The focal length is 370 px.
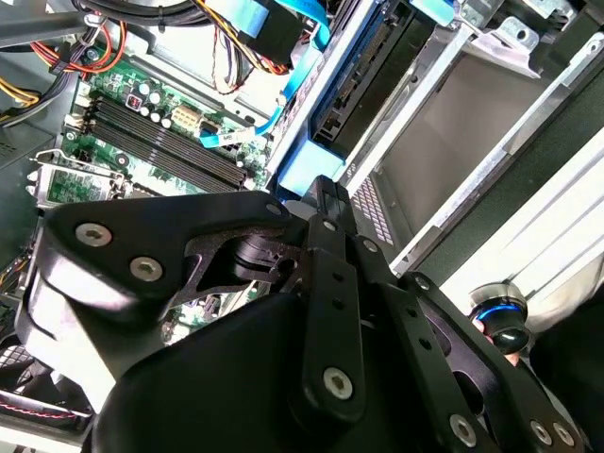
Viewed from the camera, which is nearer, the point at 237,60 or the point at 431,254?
the point at 431,254

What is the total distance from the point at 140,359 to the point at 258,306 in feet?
0.085

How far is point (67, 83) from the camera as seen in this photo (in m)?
0.284

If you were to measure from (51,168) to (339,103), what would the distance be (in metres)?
0.260

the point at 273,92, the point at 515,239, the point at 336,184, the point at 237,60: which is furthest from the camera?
the point at 515,239

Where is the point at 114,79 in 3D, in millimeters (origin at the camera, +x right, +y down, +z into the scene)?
(-145, -113, 287)

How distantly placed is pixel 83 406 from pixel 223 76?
278 mm

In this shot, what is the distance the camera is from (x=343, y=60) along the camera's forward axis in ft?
0.523

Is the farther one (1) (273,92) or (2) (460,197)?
(1) (273,92)

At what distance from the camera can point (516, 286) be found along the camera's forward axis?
0.421m

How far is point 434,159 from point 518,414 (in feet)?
0.630

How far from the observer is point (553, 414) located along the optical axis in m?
0.086

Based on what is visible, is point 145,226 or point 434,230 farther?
point 434,230

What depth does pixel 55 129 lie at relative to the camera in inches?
12.58

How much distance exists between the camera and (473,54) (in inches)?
9.15

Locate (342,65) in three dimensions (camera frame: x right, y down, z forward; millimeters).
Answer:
(18, -69, 161)

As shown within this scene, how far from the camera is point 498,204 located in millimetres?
165

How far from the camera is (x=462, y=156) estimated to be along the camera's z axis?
217mm

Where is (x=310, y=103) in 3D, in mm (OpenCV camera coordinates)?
(4, -55, 169)

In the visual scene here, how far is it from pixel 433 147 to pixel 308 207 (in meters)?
0.147

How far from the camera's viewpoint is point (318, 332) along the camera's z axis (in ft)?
0.240

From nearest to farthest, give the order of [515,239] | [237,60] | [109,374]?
[109,374] < [237,60] < [515,239]

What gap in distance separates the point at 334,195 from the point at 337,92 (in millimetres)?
46
